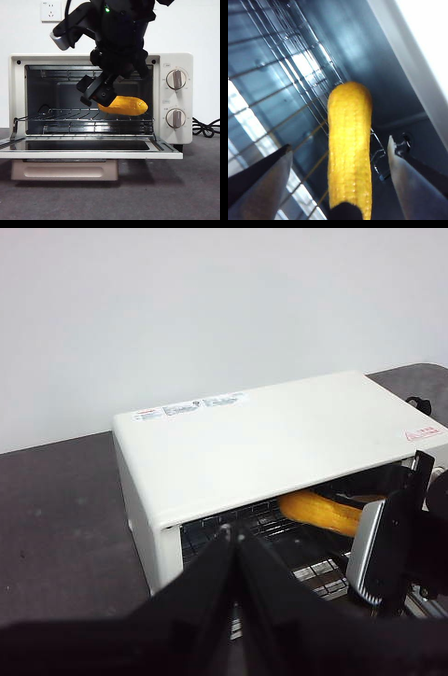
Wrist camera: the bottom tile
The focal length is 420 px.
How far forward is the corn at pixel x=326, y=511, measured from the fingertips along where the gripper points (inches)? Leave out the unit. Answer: 10.9
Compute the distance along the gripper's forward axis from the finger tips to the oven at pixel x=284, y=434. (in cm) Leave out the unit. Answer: 35.1
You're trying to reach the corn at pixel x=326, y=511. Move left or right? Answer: right
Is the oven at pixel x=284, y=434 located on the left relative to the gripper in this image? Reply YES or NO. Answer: NO
